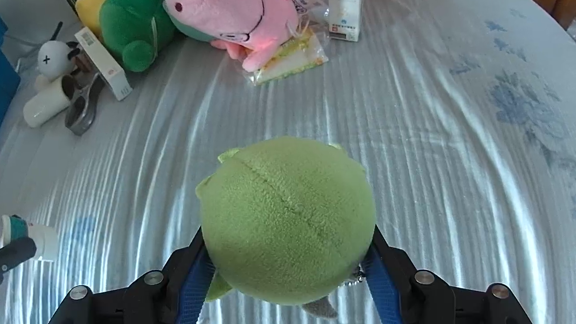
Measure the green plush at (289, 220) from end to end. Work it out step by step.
True size ≈ 6.4 cm
Opposite edges: (204, 241), (374, 200)
Apparent size = sqrt((374 - 204)^2 + (241 - 200)^2) = 175 px
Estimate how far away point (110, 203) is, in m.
0.215
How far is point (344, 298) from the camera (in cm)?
15.9
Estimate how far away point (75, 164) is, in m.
0.246
